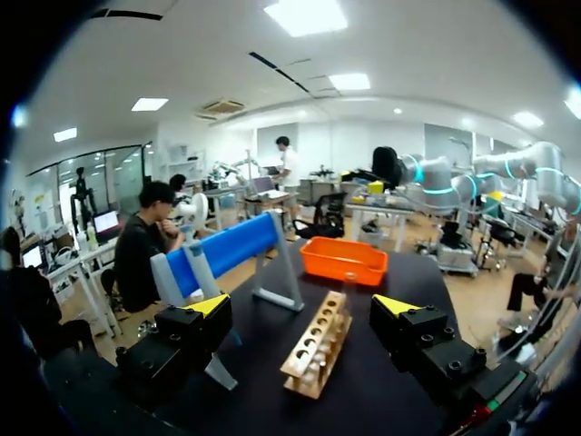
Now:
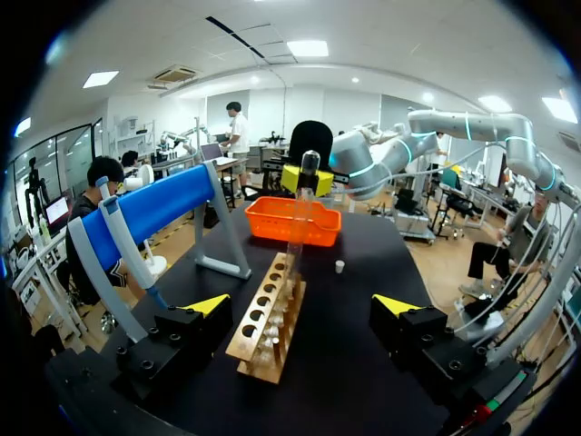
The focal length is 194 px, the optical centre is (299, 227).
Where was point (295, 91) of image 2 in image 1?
[341, 124]
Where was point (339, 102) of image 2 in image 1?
[383, 134]
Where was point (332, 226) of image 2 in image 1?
[379, 267]
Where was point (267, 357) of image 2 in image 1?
[310, 377]
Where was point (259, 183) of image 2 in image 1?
[309, 216]
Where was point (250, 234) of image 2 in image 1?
[304, 271]
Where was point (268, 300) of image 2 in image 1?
[319, 330]
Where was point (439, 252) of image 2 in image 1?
[481, 285]
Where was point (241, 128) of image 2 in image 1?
[292, 162]
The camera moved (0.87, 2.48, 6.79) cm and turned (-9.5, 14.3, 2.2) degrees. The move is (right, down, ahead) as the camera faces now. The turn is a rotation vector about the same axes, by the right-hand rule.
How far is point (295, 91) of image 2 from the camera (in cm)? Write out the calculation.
In image 1: (341, 124)
Lens distortion: too large to triangulate
Depth by eye ≈ 422.7 cm
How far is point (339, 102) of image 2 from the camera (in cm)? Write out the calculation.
In image 1: (383, 134)
Lens distortion: too large to triangulate
Depth by eye ≈ 423.4 cm
